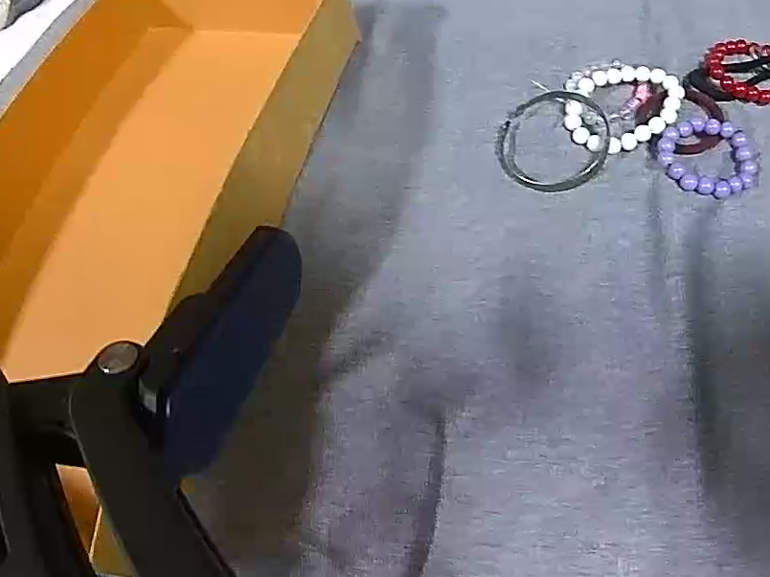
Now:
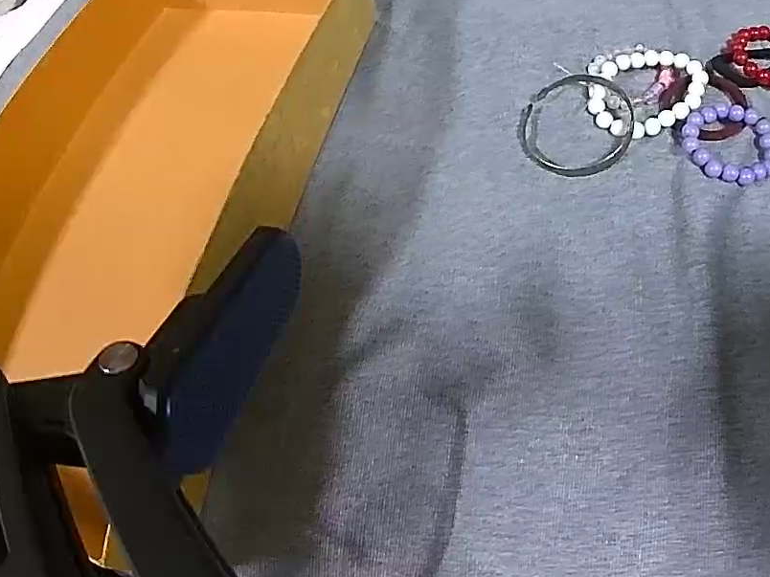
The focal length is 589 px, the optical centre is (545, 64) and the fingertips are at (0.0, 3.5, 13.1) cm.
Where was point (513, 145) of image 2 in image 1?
[491, 161]
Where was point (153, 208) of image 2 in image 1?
[140, 223]
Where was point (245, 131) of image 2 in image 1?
[228, 148]
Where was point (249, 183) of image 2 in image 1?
[232, 198]
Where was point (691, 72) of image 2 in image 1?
[668, 87]
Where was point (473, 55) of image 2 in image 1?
[452, 73]
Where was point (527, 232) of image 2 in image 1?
[502, 246]
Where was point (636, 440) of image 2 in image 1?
[613, 449]
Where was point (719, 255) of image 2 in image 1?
[696, 266]
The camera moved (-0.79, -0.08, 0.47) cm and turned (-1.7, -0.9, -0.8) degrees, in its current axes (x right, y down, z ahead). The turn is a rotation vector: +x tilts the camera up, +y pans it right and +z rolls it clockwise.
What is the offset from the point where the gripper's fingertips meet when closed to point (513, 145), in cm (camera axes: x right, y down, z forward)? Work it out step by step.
In image 1: (491, 161)
Lens distortion: small
Corrected for the turn = (491, 161) rotated by (1.7, 0.9, 0.8) degrees = (499, 142)
Disparity in x = 499 - 513 = -14 px
Pixels from centre = 499 - 545 = -46 px
Depth = (focal length * move right - pixels from centre * move ahead) / disparity = (589 * (-0.79) - (-46) * 0.47) / (-14) = (-465.31 - (-21.62)) / (-14) = -443.69 / (-14) = 31.7 cm
Right of the camera = (x - centre x) * depth / focal length = (513 - 545) * 31.7 / 589 = -1.7 cm
Down from the camera = (y - centre y) * depth / focal length = (145 - 64) * 31.7 / 589 = 4.4 cm
Offset = (right, down, depth) - fingertips = (-1.7, 4.4, 31.7) - (0.0, 3.5, 13.1) = (-1.7, 0.9, 18.6) cm
If I closed now, would that point be between the fingertips? no
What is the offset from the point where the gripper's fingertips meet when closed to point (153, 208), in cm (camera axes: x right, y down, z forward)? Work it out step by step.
In image 1: (140, 223)
Lens distortion: too large to triangulate
Depth ≈ 27.1 cm
Right of the camera ≈ -22.1 cm
Down from the camera ≈ 8.1 cm
Offset = (right, down, depth) - fingertips = (-22.1, 8.1, 27.1) - (0.0, 3.5, 13.1) = (-22.1, 4.6, 14.0) cm
If I closed now, would that point be between the fingertips? no
